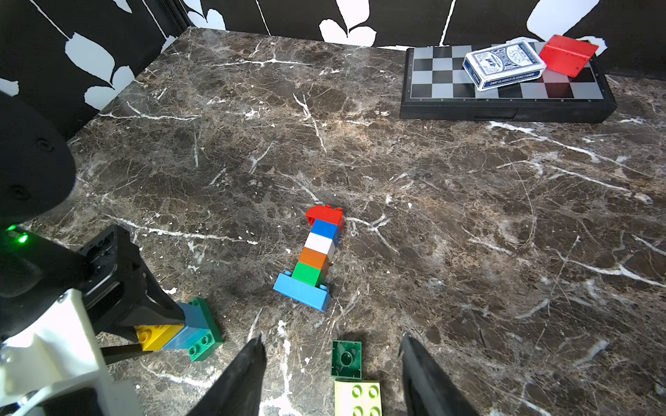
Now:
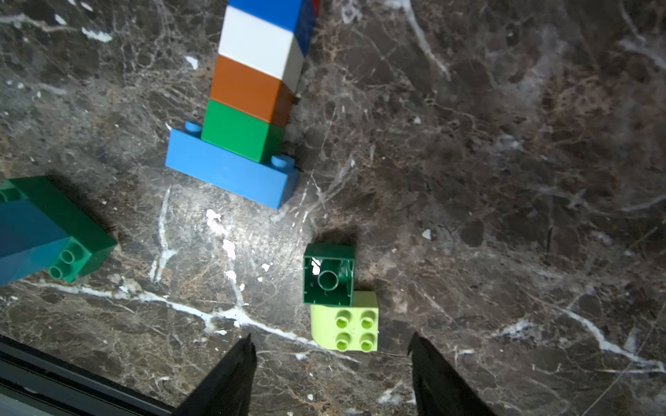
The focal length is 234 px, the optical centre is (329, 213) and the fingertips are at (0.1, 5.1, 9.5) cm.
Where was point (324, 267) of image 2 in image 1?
[344, 348]
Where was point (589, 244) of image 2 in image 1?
[509, 342]
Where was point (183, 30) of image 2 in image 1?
[287, 240]
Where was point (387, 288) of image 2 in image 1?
[387, 378]
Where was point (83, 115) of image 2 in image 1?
[233, 272]
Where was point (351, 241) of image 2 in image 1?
[360, 340]
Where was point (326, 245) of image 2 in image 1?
[345, 340]
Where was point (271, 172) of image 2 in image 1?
[320, 290]
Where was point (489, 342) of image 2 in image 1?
out of view
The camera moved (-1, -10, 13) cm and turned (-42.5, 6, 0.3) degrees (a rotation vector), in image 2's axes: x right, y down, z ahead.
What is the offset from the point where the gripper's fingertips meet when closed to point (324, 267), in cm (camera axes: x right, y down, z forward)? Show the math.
Same point in image 1: (344, 348)
Lens distortion: small, but non-square pixels can throw off triangulation
Depth by eye ~ 14.7 cm
Right of the camera ~ -0.4 cm
Down from the camera ~ 3.1 cm
From the fingertips = (right, down, depth) - fingertips = (-0.4, 3.1, 14.7) - (0.1, 5.1, 9.5) = (-0.5, -2.0, 5.2) cm
If I closed now, would that point be between the fingertips? no
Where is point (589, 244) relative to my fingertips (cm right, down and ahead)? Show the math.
Same point in image 1: (509, 342)
Lens distortion: small
Without the rotation = (509, 342) rotated by (42.5, -6, -0.3) degrees = (458, 153)
Parallax in x = 458 - 589 = -131 px
Pixels from centre = 458 - 329 = 129 px
Depth = (focal length * move right - pixels from centre * move ahead) / parallax = (234 * (-1) - 129 * 13) / (-131) = (-234 - 1677) / (-131) = -1911 / (-131) = 14.6 cm
Right of the camera ~ 16.3 cm
Down from the camera ~ 1.8 cm
From the fingertips = (right, down, depth) - fingertips = (16.3, 1.8, 14.6) - (0.1, 5.1, 9.5) = (16.2, -3.3, 5.1) cm
If I closed now, would that point be between the fingertips? no
